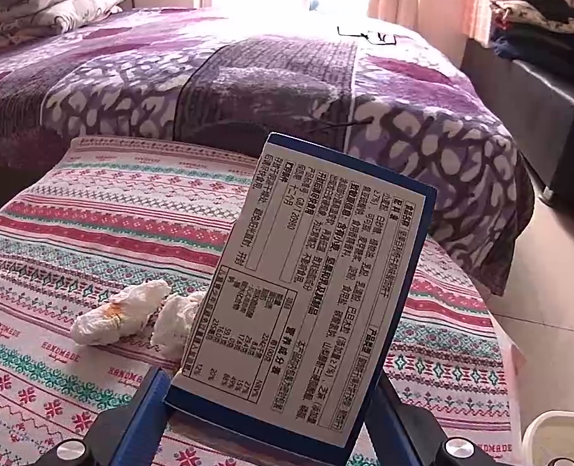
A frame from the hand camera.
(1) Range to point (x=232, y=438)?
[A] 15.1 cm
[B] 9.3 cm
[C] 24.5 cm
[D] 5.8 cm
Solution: B
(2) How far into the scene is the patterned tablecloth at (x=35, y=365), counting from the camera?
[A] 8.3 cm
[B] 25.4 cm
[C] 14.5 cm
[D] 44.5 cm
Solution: B
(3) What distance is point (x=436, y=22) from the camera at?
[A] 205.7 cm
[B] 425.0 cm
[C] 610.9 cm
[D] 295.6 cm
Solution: A
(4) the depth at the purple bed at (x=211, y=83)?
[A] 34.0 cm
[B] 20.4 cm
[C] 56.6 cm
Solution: C
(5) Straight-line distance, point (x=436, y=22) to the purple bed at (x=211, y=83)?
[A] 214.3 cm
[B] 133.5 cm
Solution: A
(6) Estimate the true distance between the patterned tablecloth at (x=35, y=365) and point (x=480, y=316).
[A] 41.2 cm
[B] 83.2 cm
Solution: A
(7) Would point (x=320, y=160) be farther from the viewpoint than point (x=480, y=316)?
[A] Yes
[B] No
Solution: B
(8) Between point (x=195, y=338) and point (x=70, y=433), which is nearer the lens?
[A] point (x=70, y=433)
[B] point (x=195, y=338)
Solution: B
